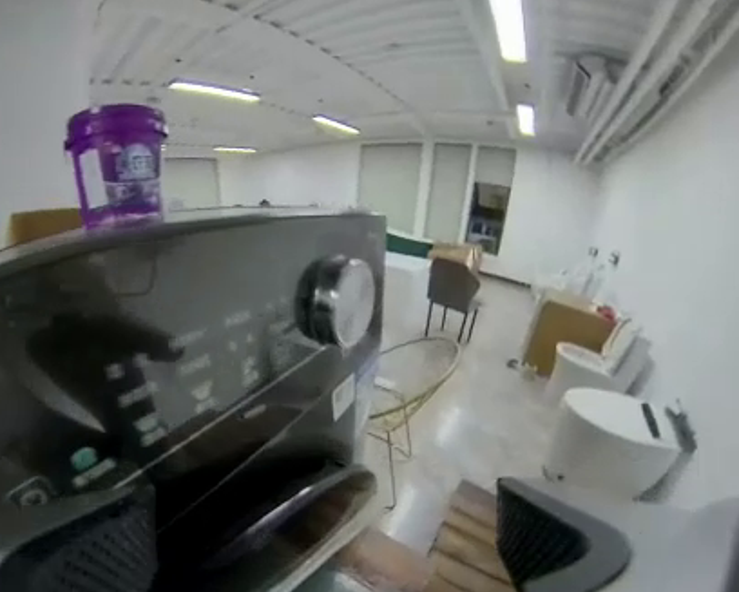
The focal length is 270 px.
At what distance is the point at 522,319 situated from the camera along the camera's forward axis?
336.7 cm

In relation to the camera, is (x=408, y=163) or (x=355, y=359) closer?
(x=355, y=359)

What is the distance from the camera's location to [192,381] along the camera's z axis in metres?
0.095

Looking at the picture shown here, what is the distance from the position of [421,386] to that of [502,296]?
3070 mm

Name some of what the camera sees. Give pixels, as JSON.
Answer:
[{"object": "door", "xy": [268, 518]}]

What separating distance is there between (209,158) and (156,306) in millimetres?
6715

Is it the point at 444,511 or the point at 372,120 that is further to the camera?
the point at 372,120

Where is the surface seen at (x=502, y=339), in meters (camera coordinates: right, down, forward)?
(1.389, 0.408, 2.730)

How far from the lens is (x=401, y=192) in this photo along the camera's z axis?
5.639 m

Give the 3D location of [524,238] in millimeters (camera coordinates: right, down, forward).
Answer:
(2710, -1083, 4663)

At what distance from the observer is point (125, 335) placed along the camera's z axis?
0.070 metres

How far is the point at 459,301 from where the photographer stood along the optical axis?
7.188ft

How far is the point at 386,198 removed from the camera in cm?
580.3

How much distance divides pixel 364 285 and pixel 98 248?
157 millimetres

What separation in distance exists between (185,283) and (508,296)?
4.852m

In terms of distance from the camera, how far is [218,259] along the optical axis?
0.104 m

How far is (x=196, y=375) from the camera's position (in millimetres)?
97
